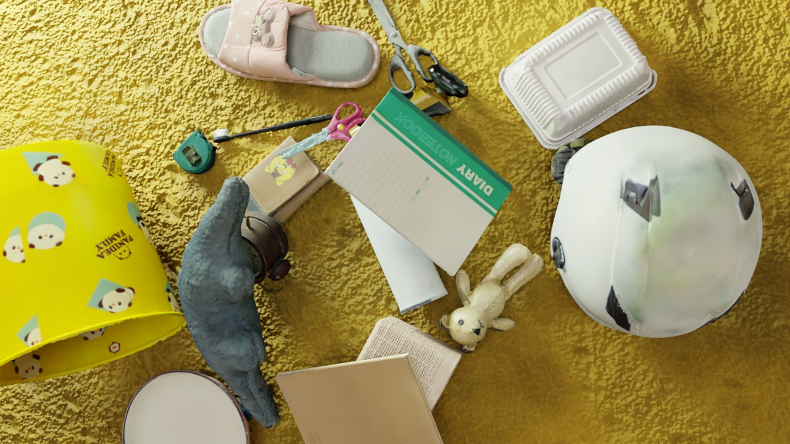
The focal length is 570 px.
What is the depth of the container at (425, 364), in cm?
72.2
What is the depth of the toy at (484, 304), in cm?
72.2
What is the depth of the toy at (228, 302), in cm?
71.4
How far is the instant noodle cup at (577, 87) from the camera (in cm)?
73.1
